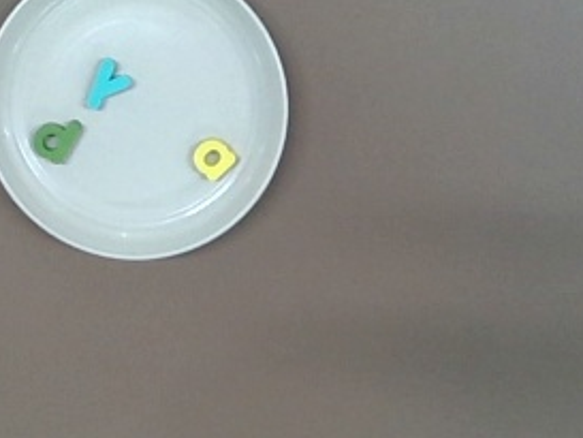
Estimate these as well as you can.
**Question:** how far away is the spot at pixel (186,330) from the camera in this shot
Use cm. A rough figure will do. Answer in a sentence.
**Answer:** The z-distance from the camera to the spot at pixel (186,330) is 59 cm.

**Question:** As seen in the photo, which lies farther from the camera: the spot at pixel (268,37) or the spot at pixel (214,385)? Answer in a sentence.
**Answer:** For the spot at pixel (268,37) versus the spot at pixel (214,385), the deeper object is the spot at pixel (214,385).

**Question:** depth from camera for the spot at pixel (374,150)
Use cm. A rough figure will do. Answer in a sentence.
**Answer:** Along the camera's viewing axis, the spot at pixel (374,150) is 57 cm out.

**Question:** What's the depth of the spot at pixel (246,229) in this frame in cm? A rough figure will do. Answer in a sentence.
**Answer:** The scene depth at the spot at pixel (246,229) is 58 cm.

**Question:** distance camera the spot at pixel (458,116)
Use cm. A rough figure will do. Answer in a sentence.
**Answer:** The distance between the camera and the spot at pixel (458,116) comes out to 57 cm.

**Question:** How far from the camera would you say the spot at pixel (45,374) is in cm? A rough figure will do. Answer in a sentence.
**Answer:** In this image, the depth of the spot at pixel (45,374) is roughly 59 cm.

